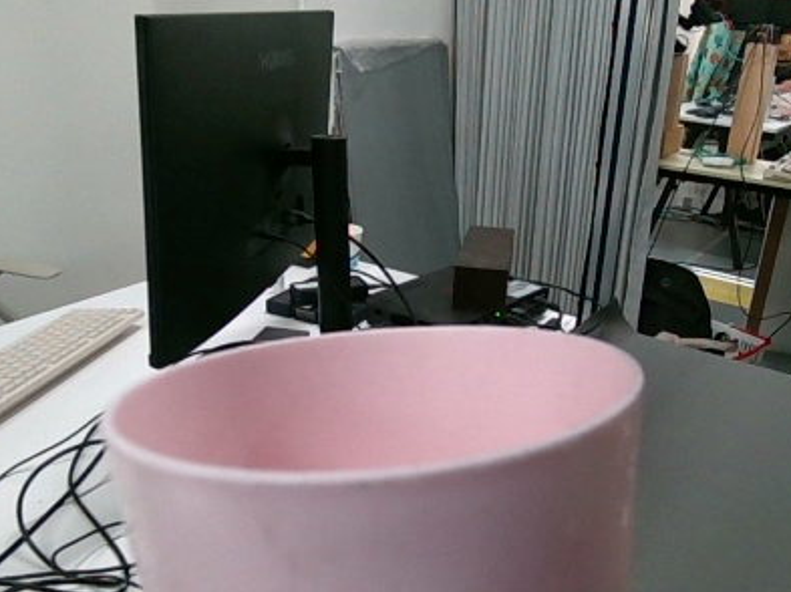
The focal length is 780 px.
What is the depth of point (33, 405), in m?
0.952
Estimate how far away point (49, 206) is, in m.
2.294
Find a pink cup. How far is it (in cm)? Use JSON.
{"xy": [381, 516], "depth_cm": 7.9}
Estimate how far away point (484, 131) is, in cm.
257.3
